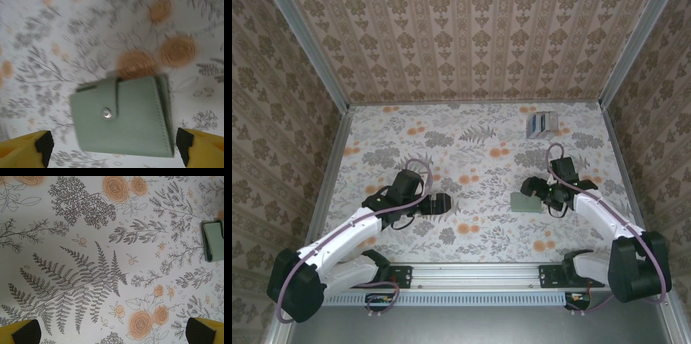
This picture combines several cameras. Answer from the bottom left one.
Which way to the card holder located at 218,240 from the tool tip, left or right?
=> Right.
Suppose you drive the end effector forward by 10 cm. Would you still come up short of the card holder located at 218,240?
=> Yep.
